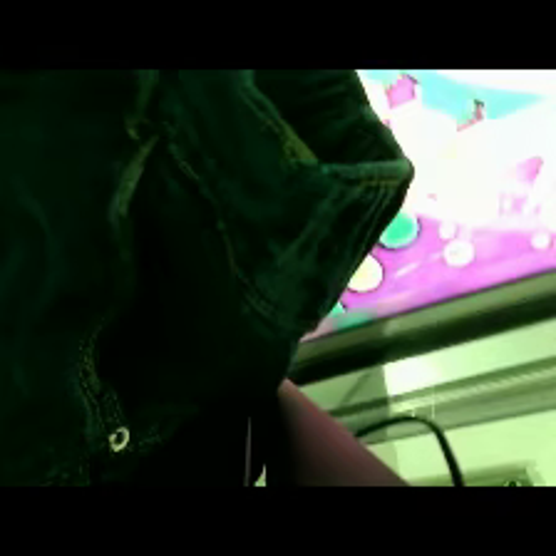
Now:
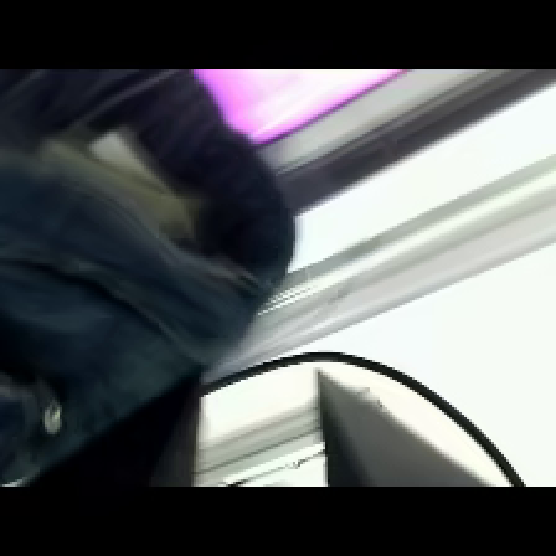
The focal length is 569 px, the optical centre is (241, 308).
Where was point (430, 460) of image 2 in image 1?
on the gripper
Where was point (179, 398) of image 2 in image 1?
on the gripper
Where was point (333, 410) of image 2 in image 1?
on the gripper
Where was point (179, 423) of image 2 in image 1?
on the gripper
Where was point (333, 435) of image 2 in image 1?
on the gripper
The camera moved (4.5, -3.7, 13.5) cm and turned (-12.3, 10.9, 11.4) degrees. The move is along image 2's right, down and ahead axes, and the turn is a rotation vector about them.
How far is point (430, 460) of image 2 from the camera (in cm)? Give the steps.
Same point in image 1: it moves with the camera, so can't triangulate
Estimated depth ≈ 11.0 cm
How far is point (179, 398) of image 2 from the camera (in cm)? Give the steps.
Same point in image 1: it moves with the camera, so can't triangulate
Estimated depth ≈ 14.3 cm
